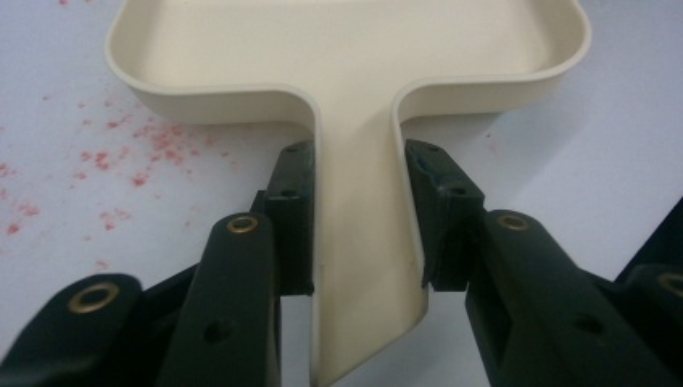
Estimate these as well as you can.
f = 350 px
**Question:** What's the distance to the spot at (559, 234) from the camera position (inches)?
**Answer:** 5.5 in

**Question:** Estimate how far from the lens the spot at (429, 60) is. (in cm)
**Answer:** 13.9 cm

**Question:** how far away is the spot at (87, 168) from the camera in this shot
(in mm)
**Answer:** 150 mm

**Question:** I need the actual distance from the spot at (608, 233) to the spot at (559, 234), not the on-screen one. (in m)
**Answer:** 0.020 m

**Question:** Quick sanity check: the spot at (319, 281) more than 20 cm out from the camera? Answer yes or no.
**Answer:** no

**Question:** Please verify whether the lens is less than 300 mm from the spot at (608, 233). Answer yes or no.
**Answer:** yes

